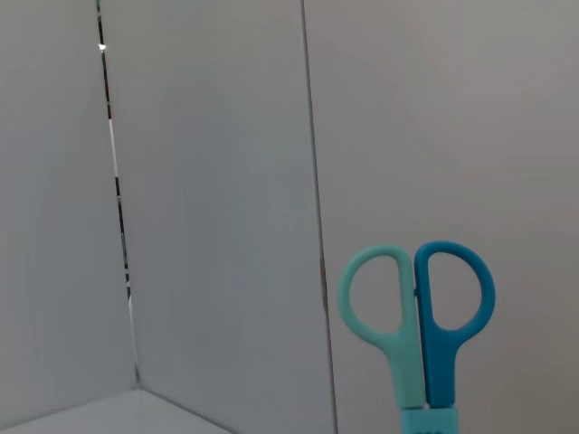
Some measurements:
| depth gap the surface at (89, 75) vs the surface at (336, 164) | 286 millimeters. |
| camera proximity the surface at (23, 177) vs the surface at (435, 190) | The surface at (435, 190). |
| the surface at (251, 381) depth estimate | 595 millimeters. |
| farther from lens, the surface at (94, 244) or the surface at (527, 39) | The surface at (94, 244). |
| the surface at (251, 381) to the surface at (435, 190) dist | 316 millimeters. |
